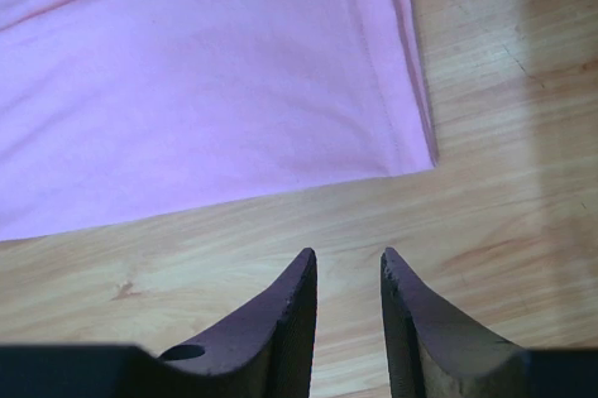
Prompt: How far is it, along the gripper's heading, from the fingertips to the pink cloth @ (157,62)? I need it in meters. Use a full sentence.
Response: Only counting the approach direction, the pink cloth @ (157,62) is forward of the fingertip plane by 0.126 meters.

